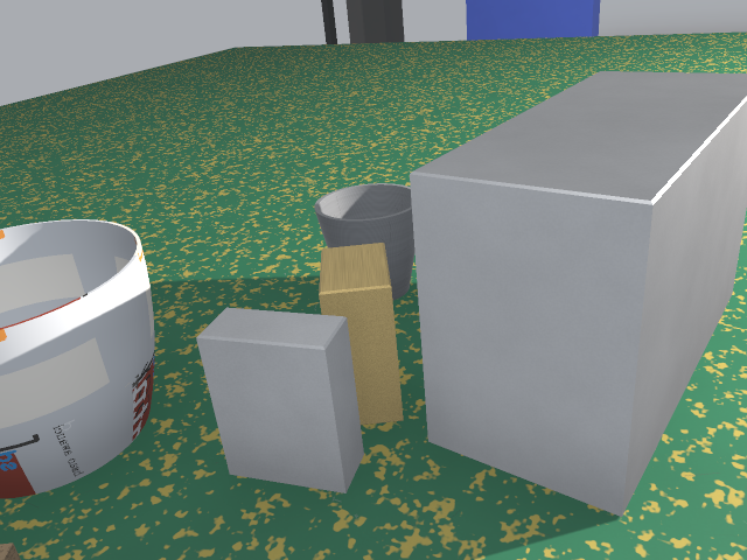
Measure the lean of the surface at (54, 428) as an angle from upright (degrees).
13°
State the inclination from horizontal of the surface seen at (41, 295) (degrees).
80°
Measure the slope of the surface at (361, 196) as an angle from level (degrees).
80°
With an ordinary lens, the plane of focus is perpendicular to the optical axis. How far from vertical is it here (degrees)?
26°
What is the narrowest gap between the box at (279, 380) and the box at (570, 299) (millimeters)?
26 mm
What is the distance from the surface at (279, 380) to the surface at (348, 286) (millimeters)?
46 mm
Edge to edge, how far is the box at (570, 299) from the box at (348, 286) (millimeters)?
16 mm
